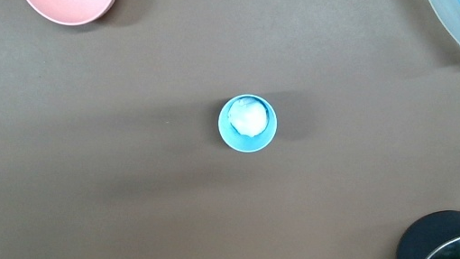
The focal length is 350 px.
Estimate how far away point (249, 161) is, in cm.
55.3
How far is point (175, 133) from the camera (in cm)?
54.6
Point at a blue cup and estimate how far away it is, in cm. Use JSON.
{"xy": [246, 144], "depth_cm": 51.9}
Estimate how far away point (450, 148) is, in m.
0.532
